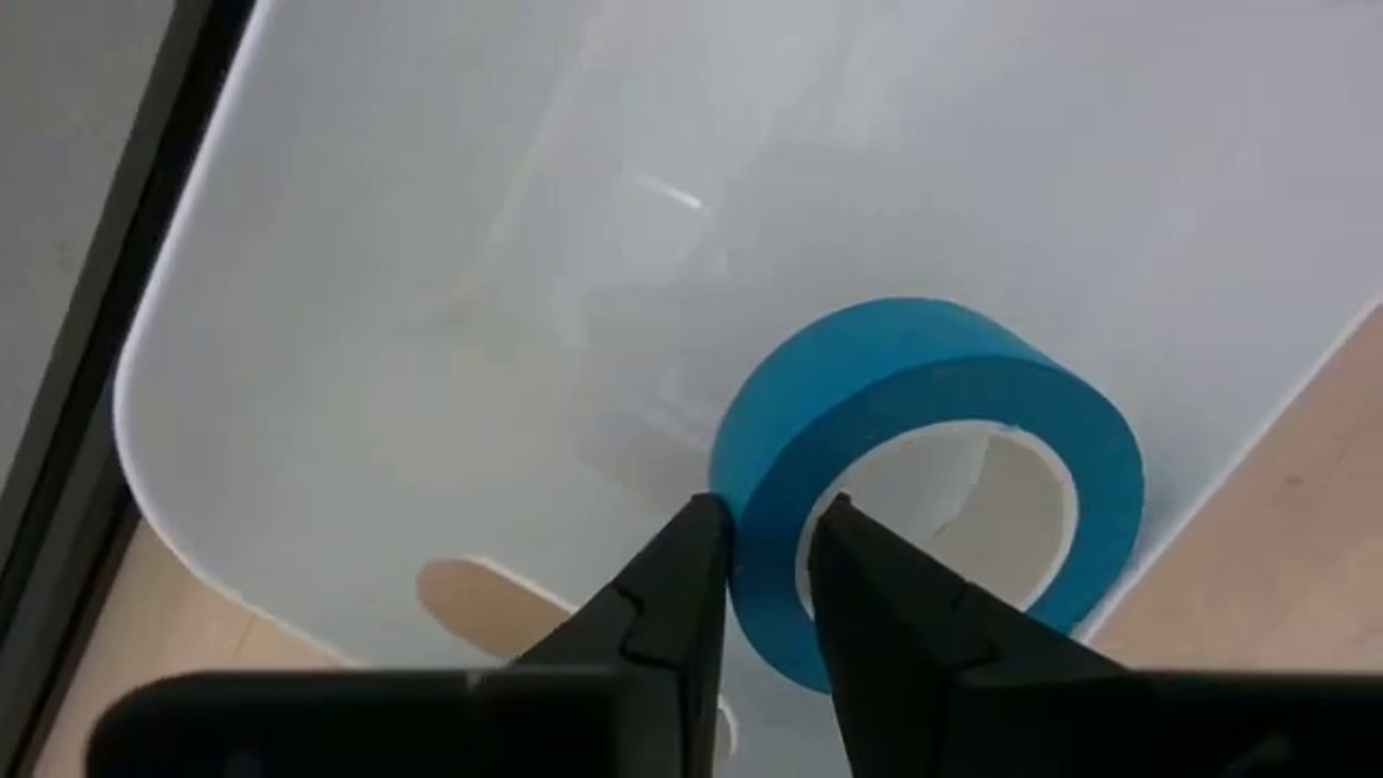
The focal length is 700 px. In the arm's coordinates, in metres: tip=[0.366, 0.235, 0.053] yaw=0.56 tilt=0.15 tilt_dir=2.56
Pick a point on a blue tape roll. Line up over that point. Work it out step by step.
Blue tape roll: pixel (900, 366)
Spot straight below the gripper: (761, 517)
Gap right in the image ≈ 0.019 m
Gap up in the image ≈ 0.026 m
Image right, in the arm's axes = (cos(yaw), sin(yaw)) = (cos(0.56), sin(0.56)) = (0.847, 0.531)
Image up, in the arm's axes = (-sin(yaw), cos(yaw)) = (-0.531, 0.847)
Move = gap right × image right + gap up × image up = 0.019 × (0.847, 0.531) + 0.026 × (-0.531, 0.847) = (0.002, 0.032) m
Goal = tip + move = (0.366, 0.235) + (0.002, 0.032) = (0.368, 0.267) m
Length of the move = √(0.002² + 0.032²) = 0.032 m
Lined up before moving (within 0.02 m)? 0.032 ≥ 0.02, so no
